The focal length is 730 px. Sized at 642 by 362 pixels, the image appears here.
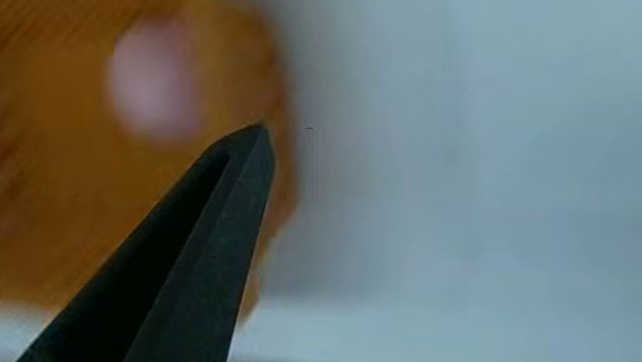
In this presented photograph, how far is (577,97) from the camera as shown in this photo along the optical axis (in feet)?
1.103

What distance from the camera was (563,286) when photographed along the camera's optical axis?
0.359 m

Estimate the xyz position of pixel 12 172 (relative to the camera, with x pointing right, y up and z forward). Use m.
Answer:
(-0.195, 0.006, 0.529)

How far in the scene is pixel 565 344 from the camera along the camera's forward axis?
36.5 cm

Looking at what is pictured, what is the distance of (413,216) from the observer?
403 mm

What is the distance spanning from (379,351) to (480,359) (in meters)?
0.066

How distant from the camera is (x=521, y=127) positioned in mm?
356

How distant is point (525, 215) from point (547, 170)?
0.027 meters

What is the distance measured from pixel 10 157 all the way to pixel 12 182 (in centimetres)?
1.6

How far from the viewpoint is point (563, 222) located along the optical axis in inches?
13.88

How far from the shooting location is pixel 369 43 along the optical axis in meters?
0.396

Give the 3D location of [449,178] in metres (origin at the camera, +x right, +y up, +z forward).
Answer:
(0.069, 0.001, 0.385)

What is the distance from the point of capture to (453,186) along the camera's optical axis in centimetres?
38.5

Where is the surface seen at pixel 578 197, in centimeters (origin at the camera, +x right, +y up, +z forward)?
(12.7, -0.8, 34.5)

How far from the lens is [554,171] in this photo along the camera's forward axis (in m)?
0.350
